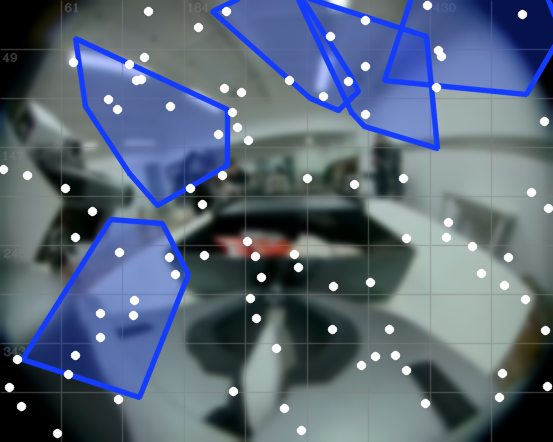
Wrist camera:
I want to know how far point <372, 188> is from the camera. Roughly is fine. 3.2 meters.
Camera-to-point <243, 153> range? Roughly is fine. 5.3 meters.
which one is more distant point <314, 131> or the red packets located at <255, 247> Point <314, 131>.
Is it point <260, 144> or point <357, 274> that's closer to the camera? Point <357, 274>.
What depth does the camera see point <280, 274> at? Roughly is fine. 0.1 meters.
